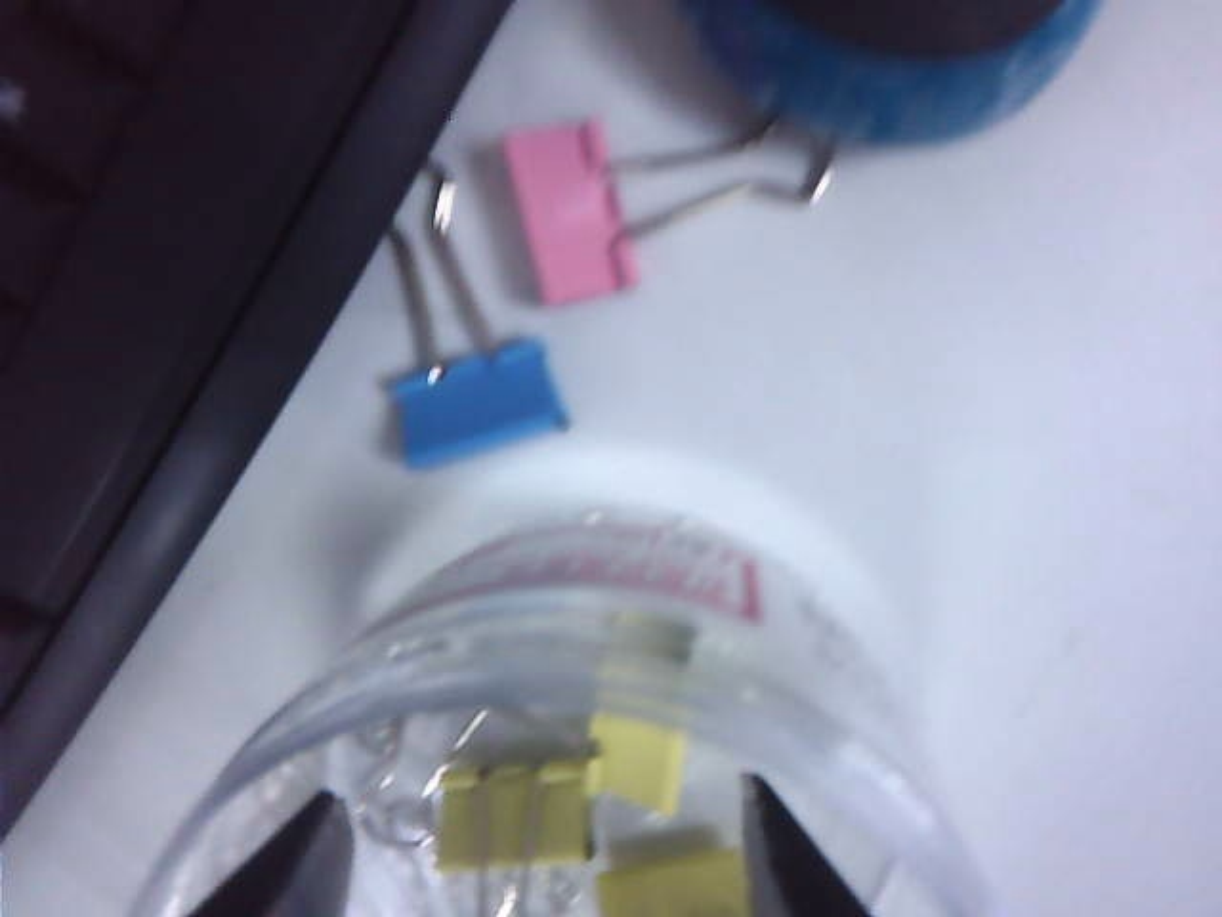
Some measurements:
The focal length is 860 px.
How wide is the yellow clip at (506, 816), so I know how far to open the claw (cm)?
around 1.7 centimeters
What does the pink clip at (583, 256) measure across (cm)?
around 1.5 centimeters
What's the z-distance of the yellow clip at (506, 816) from the camera (cm)?
around 14.2 centimeters
